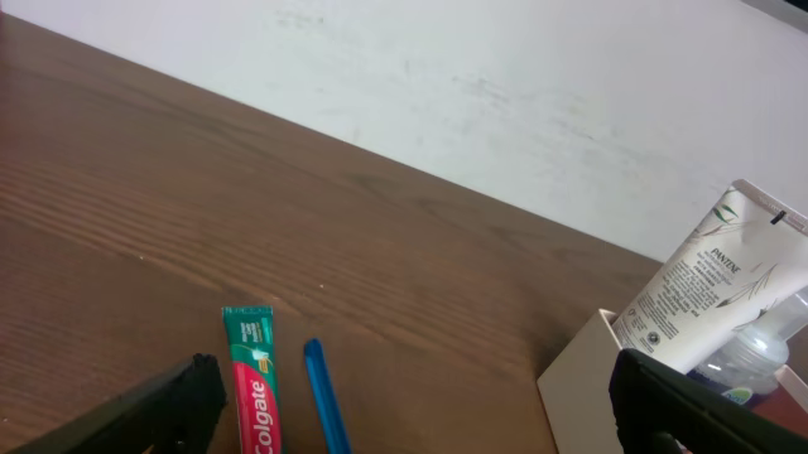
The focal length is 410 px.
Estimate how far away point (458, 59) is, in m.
0.54
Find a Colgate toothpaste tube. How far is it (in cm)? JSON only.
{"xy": [248, 320], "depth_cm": 28.3}
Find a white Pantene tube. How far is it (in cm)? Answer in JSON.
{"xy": [736, 269], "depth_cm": 24.2}
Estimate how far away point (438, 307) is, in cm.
38.7
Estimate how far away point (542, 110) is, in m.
0.57
